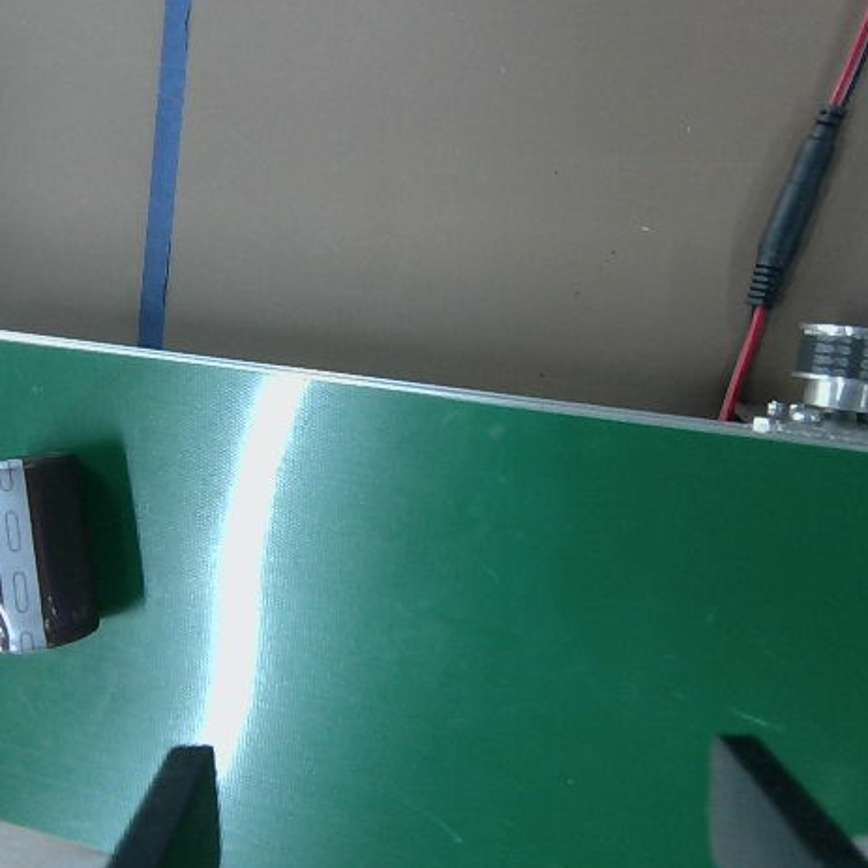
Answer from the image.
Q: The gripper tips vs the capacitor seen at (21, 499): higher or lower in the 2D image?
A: Lower.
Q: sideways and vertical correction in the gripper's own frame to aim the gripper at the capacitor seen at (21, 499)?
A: Left by 0.115 metres, up by 0.036 metres.
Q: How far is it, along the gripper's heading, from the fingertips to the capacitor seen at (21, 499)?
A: 0.083 metres.
